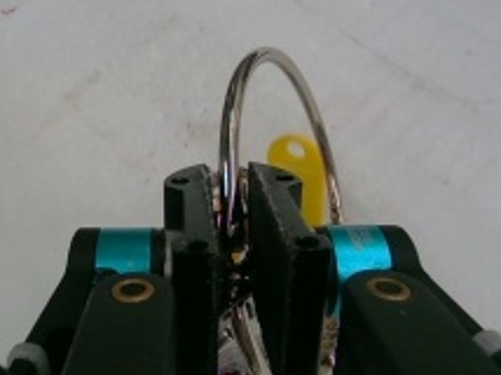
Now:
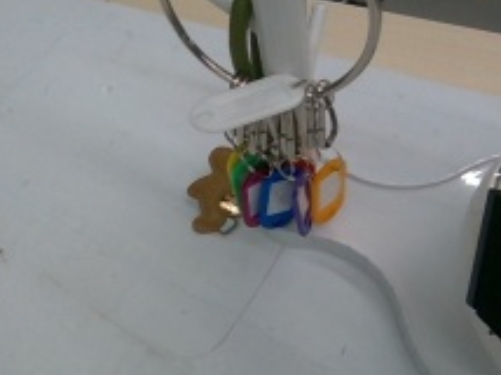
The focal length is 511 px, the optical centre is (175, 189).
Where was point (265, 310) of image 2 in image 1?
out of view
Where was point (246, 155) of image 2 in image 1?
out of view
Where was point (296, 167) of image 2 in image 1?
out of view
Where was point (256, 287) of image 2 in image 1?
out of view
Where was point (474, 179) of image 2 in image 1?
out of view
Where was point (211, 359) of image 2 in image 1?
out of view
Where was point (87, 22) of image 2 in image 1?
out of view
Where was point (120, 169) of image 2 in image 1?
out of view
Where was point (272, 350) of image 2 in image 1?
out of view
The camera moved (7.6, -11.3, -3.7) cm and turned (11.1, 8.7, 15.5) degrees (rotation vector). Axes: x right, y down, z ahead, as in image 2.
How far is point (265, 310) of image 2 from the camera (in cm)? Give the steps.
Match in image 1: out of view, so can't triangulate
Depth by eye ≈ 27.8 cm
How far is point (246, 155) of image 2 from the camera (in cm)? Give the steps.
Match in image 1: out of view, so can't triangulate
Depth by eye ≈ 25.7 cm
